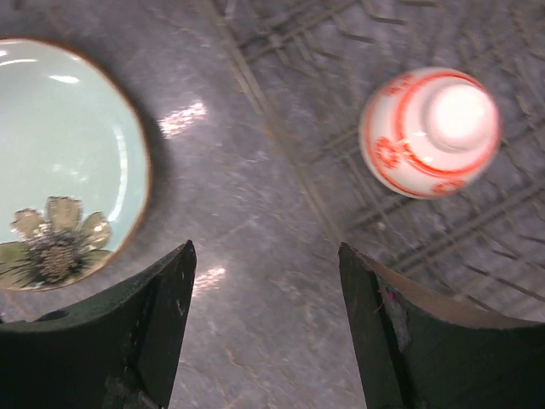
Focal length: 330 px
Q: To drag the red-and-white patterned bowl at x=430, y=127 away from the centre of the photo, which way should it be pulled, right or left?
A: Right
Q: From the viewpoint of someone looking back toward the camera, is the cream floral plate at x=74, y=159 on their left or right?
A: Right
